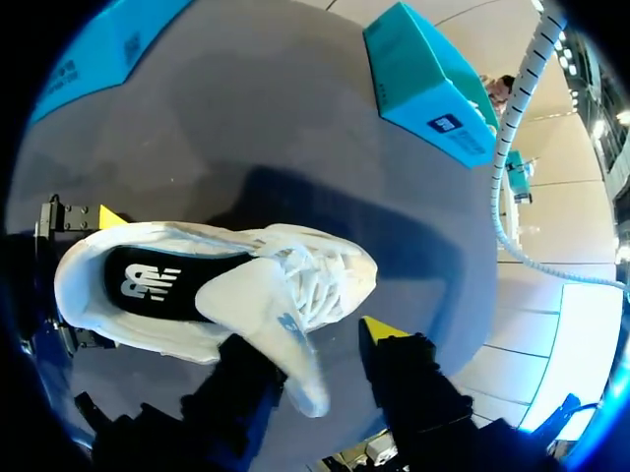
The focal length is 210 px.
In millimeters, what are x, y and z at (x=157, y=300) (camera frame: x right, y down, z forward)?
(-143, 49, 124)

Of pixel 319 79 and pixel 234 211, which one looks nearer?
pixel 234 211

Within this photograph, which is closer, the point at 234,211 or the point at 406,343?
the point at 406,343

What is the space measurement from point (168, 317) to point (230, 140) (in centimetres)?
18.8

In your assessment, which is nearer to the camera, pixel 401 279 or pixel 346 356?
pixel 346 356

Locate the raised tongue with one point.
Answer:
(271, 315)

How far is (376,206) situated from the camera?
0.944ft

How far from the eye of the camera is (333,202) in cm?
25.2

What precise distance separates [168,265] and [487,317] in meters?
0.923

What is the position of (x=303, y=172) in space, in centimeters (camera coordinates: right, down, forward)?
(-3.0, -8.1, 23.3)

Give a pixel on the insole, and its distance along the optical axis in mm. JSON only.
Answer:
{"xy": [158, 285], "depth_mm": 125}

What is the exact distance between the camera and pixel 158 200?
15.3cm

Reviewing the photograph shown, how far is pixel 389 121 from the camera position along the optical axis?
31.0 cm

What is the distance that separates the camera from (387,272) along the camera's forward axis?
0.976 ft

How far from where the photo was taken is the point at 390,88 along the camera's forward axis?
10.51 inches

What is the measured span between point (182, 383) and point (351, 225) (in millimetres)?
296

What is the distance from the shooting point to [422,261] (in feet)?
1.126

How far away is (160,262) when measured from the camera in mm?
127

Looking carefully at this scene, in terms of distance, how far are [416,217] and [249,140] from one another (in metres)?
0.285
